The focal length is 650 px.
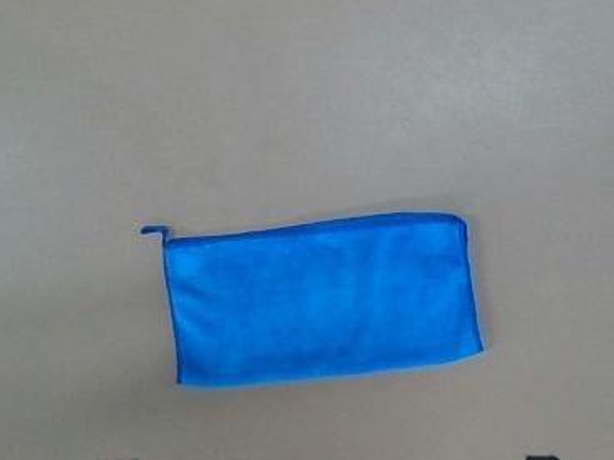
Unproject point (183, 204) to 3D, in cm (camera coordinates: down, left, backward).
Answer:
(-2.4, 11.7, -64.1)

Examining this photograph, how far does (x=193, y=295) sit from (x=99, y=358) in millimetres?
117

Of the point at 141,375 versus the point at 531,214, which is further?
the point at 141,375

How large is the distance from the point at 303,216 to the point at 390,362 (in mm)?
165

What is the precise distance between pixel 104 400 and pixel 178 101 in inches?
12.08

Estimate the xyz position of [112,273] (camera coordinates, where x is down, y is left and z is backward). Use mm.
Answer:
(43, 188, -657)

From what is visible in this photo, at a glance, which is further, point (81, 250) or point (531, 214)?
point (81, 250)

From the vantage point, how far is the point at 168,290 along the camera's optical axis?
650 mm

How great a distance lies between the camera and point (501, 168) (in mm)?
597

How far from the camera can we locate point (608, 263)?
0.592 meters

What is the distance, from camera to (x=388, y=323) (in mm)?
623

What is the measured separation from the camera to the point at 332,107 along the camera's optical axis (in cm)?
61.2

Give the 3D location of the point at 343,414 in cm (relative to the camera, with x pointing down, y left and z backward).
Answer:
(18.3, -3.8, -64.3)

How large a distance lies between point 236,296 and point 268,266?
0.043 metres

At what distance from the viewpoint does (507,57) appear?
0.585 m

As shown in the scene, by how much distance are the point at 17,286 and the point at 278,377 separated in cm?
27.3

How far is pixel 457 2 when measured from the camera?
0.585 metres

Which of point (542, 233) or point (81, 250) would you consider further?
point (81, 250)

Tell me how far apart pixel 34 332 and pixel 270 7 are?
39.3cm

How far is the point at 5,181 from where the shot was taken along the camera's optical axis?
2.166 feet

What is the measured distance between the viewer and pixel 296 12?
60.6cm
